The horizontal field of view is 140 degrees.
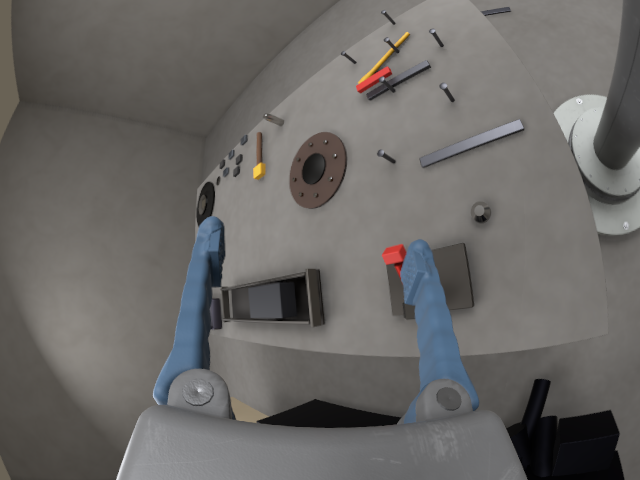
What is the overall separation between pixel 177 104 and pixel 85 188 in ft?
4.962

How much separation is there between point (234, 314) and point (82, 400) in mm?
2628

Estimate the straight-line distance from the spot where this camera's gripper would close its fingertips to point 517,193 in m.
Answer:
0.381

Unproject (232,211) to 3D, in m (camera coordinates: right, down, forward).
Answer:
(-0.369, -0.120, 1.055)

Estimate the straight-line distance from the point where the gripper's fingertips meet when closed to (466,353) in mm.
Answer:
385

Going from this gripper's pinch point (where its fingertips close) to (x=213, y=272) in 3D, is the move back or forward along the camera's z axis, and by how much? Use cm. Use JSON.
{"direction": "back", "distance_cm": 4.0}

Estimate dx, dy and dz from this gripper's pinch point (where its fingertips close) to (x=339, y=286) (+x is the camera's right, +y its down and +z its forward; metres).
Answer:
(0.048, 0.104, 0.431)

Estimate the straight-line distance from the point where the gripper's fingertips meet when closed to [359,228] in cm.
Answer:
41.6

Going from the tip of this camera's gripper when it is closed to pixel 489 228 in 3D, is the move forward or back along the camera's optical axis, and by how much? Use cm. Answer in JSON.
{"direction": "forward", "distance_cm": 20.3}

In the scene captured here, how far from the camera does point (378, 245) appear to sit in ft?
1.778

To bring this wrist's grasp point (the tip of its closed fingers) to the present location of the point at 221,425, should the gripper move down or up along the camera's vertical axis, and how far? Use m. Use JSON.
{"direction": "down", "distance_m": 0.036}

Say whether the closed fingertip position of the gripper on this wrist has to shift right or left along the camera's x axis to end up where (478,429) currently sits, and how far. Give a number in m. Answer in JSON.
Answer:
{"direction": "right", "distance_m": 0.043}

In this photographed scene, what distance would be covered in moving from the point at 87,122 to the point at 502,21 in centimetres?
410.9

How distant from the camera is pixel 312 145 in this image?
0.709 metres

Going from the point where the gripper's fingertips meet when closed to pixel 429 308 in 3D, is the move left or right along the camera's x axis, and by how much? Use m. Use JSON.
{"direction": "right", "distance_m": 0.055}

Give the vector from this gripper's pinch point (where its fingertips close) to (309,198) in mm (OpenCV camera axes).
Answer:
(-26, -118, 522)

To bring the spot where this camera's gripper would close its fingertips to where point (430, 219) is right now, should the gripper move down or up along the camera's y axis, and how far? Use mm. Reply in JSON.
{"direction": "up", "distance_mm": 44}

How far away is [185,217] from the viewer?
2999 mm

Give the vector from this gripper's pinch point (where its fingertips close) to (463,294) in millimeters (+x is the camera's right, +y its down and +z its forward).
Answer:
(241, 85, 206)

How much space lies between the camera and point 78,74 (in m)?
1.560
